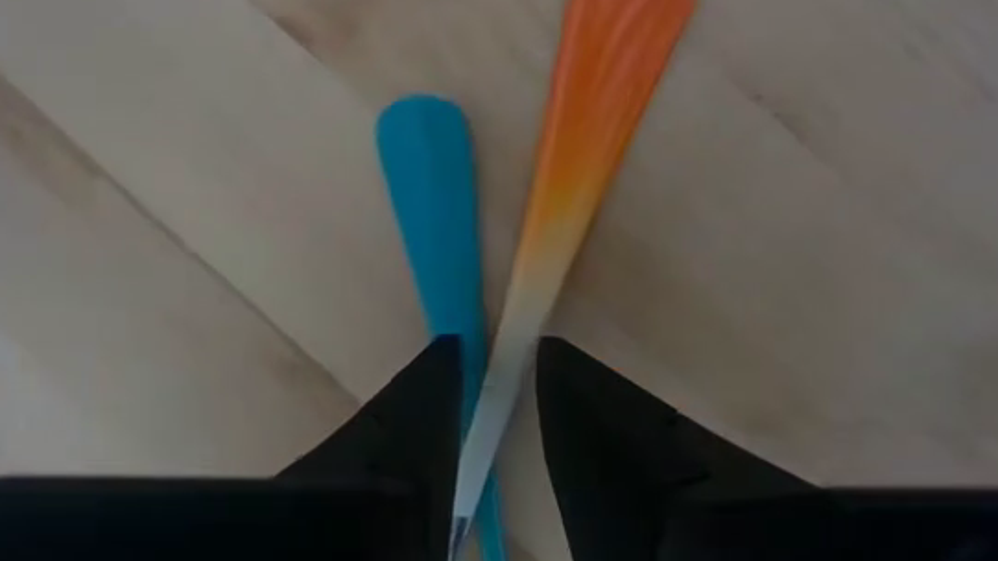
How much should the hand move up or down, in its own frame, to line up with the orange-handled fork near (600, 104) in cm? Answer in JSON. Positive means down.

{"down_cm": -4.6}

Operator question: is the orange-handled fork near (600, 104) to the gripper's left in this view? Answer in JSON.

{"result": false}

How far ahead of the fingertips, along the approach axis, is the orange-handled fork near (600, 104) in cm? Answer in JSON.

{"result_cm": 1.7}

